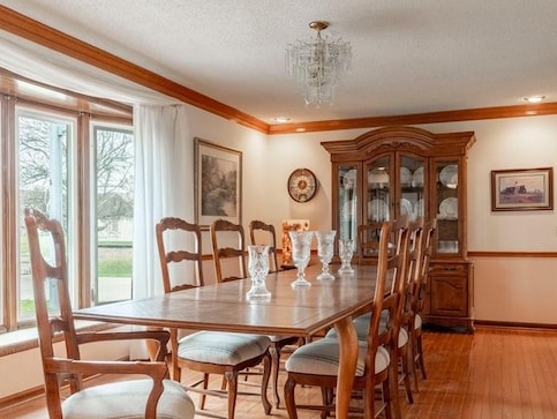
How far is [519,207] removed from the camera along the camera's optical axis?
17.8ft

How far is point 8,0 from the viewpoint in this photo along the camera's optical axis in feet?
9.51

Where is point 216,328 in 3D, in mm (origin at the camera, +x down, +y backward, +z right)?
(407, -1751, -213)

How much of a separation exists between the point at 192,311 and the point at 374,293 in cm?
92

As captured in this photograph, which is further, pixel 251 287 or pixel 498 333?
pixel 498 333

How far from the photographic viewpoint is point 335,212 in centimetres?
583

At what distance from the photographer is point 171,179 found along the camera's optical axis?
4.32 meters

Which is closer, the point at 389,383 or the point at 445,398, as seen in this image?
the point at 389,383

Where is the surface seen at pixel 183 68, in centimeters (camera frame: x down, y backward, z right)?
(-112, -419, -75)

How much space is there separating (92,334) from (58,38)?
7.14 feet

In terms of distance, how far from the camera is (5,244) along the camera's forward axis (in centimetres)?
353

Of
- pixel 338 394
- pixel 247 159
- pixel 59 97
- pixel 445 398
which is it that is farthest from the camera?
pixel 247 159

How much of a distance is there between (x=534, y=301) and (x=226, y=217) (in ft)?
11.0

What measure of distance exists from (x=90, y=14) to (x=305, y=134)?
355 cm

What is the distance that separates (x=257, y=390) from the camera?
3.41 m

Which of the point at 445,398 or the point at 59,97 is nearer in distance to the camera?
the point at 445,398

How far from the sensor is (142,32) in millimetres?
3424

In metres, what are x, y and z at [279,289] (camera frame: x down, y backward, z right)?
(0.42, -2.71, 0.01)

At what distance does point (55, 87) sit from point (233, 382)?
93.6 inches

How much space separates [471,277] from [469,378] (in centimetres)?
174

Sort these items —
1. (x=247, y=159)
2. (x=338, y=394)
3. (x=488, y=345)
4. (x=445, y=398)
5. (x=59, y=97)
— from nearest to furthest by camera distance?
(x=338, y=394) → (x=445, y=398) → (x=59, y=97) → (x=488, y=345) → (x=247, y=159)

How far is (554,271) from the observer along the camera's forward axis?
529 centimetres

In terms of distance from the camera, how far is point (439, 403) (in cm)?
309
